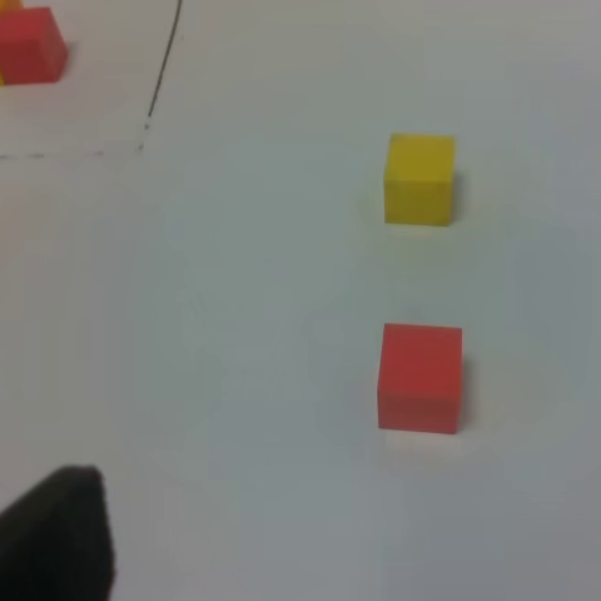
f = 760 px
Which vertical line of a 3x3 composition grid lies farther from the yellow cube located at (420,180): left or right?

left

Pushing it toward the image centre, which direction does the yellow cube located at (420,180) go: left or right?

left

